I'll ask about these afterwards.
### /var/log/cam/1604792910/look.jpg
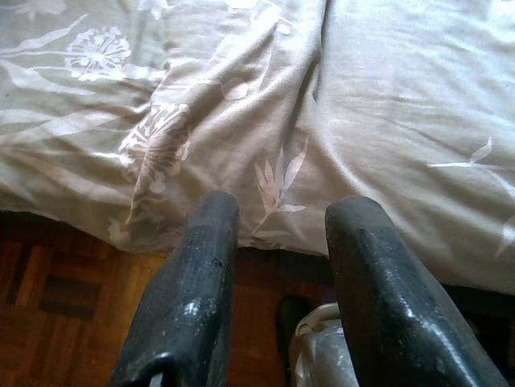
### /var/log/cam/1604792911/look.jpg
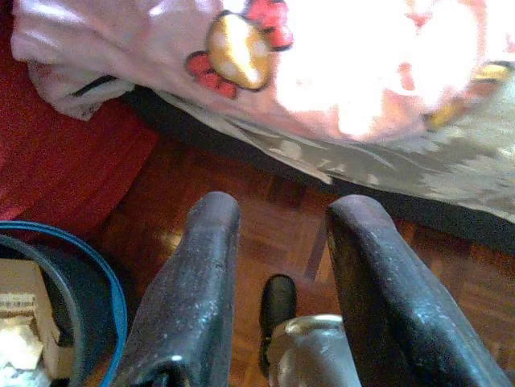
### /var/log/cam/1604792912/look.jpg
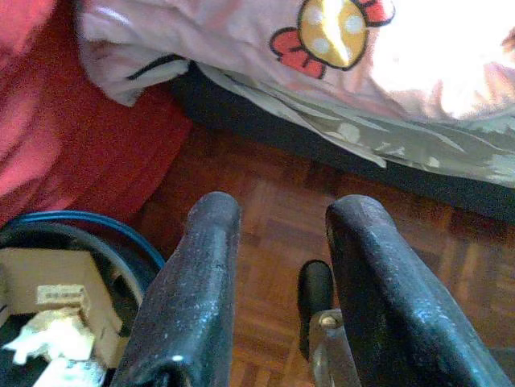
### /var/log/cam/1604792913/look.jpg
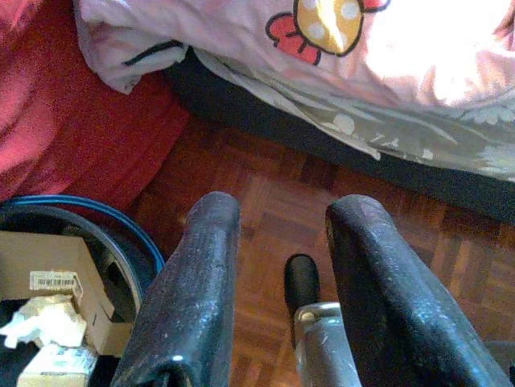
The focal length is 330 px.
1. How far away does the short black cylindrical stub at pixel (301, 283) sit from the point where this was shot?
Approximately 64.6 cm.
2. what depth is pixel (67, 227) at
Approximately 45.3 cm.
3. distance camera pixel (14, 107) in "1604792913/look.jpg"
Approximately 33.3 cm.
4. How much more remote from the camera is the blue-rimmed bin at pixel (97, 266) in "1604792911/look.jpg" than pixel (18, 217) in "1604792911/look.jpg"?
Approximately 7.5 cm.
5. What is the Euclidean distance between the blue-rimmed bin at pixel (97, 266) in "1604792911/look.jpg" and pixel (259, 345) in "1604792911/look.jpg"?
Approximately 36.1 cm.
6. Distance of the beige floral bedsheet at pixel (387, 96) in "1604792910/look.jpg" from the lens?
Approximately 26.1 cm.
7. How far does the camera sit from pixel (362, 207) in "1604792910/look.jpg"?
Approximately 8.8 cm.
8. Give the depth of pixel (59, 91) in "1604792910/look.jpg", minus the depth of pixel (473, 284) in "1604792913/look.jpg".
-39.0 cm.
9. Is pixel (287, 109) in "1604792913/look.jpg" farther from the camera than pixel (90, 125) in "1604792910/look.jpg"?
Yes.
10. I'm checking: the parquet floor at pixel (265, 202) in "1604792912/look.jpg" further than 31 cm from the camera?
Yes.
